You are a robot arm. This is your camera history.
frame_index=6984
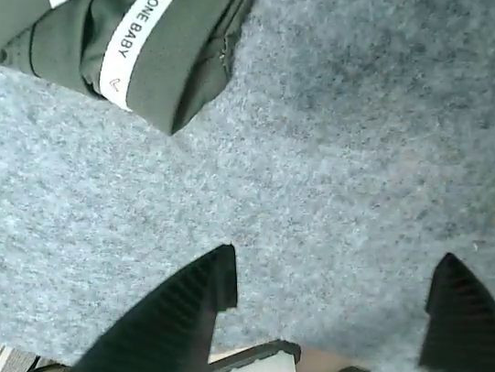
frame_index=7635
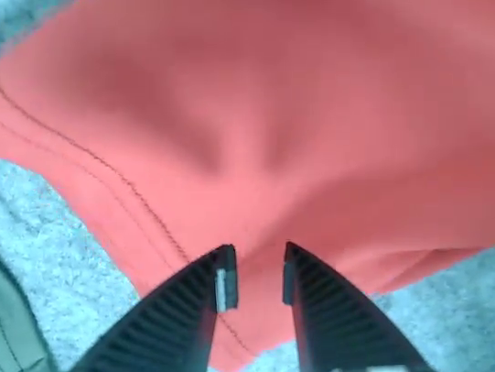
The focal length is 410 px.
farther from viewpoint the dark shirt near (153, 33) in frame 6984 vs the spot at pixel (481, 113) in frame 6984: spot at pixel (481, 113) in frame 6984
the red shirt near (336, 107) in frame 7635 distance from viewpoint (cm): 14
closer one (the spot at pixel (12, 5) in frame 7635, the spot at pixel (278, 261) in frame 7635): spot at pixel (12, 5) in frame 7635
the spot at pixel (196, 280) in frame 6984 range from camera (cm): 11
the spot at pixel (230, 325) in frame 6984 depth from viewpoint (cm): 23
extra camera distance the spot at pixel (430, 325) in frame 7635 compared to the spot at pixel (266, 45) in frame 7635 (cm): 7
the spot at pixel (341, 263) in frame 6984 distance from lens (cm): 21
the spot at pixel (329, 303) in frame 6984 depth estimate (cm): 23
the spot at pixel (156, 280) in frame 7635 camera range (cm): 17
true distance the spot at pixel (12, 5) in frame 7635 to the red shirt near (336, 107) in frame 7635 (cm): 10
